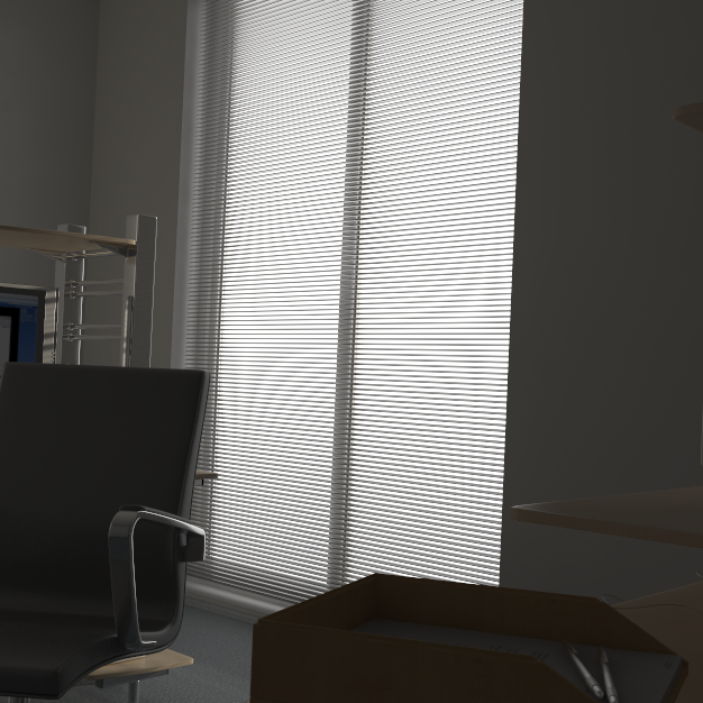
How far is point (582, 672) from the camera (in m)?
0.81
